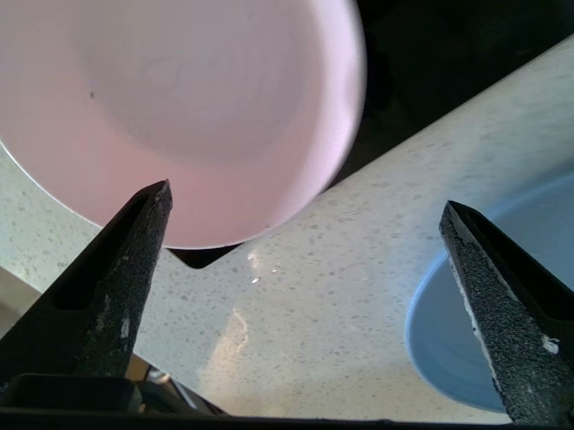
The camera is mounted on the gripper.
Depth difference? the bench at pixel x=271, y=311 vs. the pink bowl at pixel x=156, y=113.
3.3 in.
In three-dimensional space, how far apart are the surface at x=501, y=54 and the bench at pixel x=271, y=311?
7.4 in.
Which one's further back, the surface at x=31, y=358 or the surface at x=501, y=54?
The surface at x=501, y=54.
